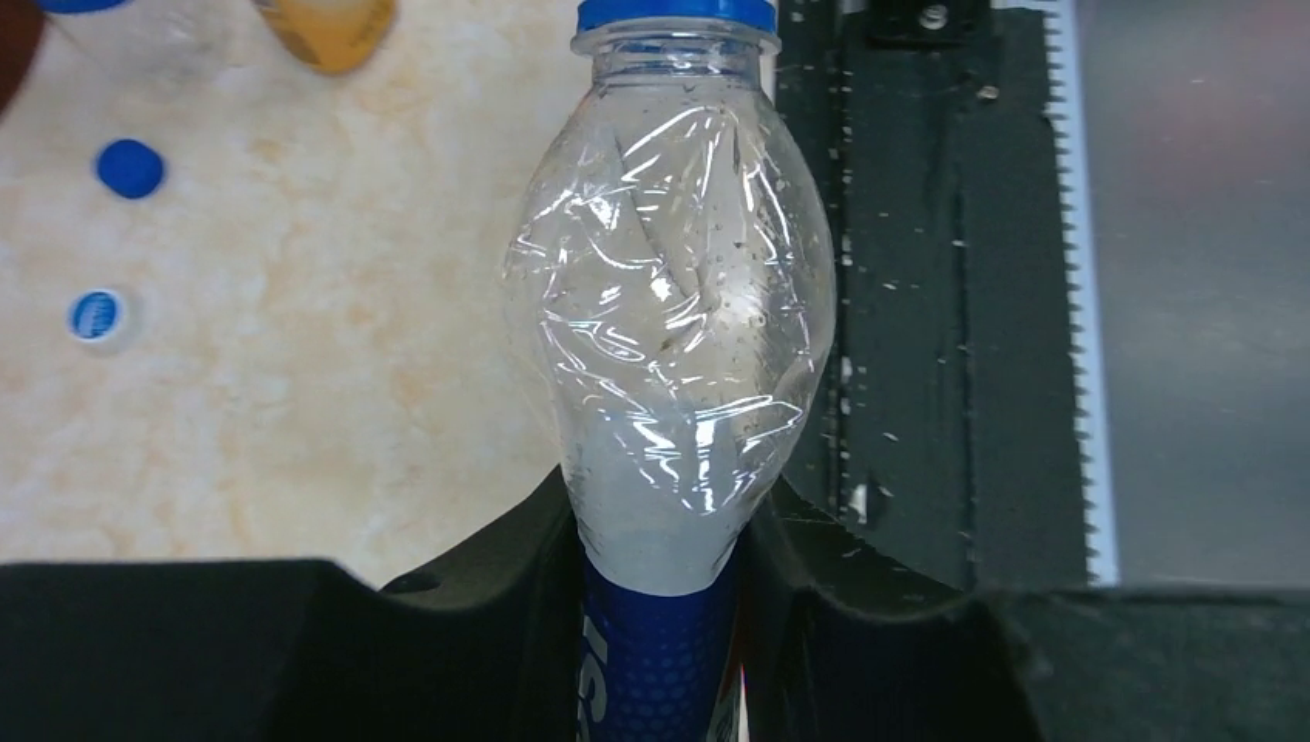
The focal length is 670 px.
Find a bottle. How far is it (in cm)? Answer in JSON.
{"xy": [671, 286], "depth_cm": 9.2}
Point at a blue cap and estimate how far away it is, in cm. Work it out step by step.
Position in the image: (128, 163)
Edge pixels: (113, 191), (147, 145)
Apparent span = sqrt((147 - 113)**2 + (191 - 145)**2) = 57 px
True span ~ 3.0 cm
Distance from the camera = focal length * true span / apparent span = 670 * 3.0 / 57 = 35.3 cm
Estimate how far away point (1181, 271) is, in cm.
34.4
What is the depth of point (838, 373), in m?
0.336
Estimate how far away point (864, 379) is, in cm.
33.3
